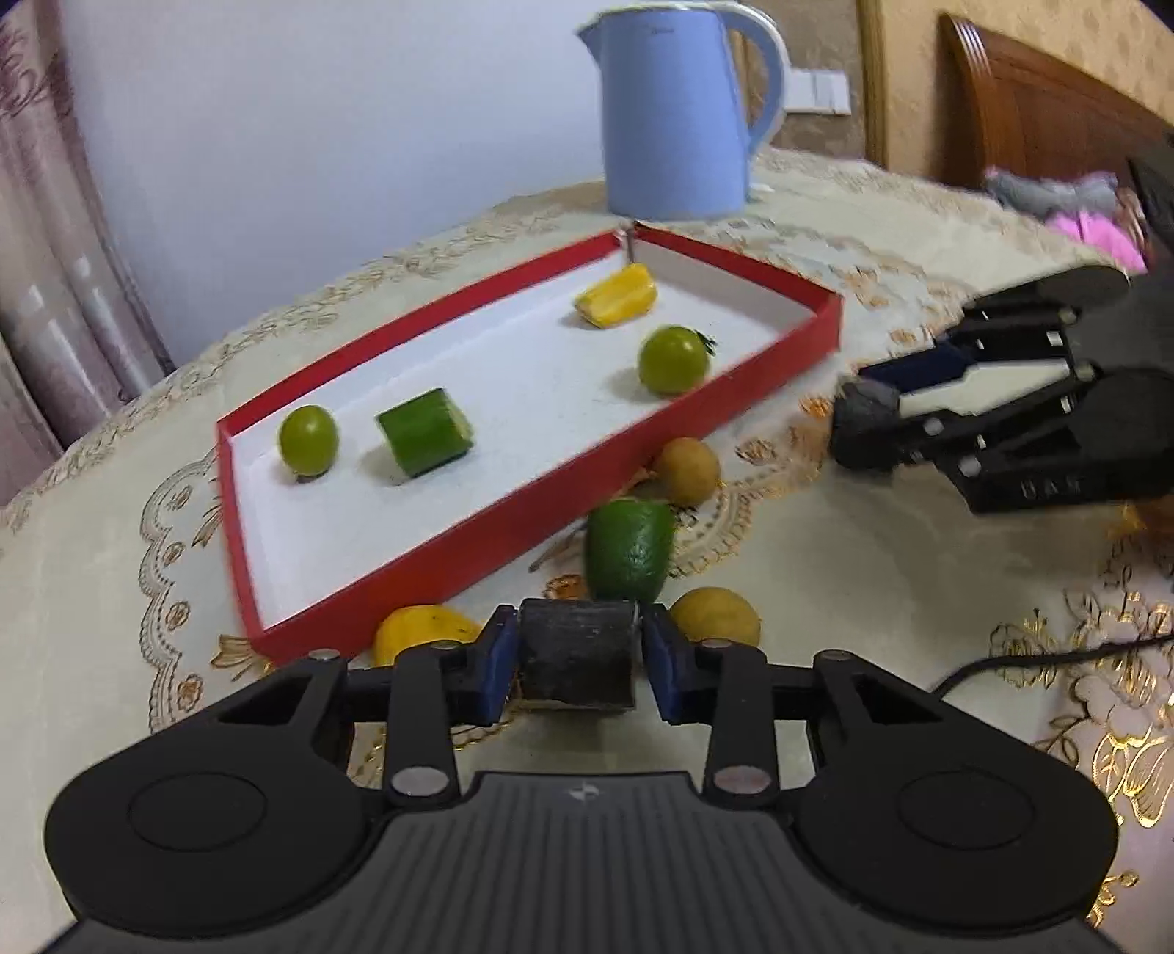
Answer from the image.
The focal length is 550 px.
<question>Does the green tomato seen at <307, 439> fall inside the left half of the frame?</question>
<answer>yes</answer>
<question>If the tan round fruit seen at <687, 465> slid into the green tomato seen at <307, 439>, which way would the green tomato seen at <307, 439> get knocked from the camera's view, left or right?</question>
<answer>left</answer>
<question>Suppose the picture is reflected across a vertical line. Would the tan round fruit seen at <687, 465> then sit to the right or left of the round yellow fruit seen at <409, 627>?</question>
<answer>left</answer>
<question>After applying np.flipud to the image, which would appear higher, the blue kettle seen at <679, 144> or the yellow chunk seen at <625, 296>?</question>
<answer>the yellow chunk</answer>
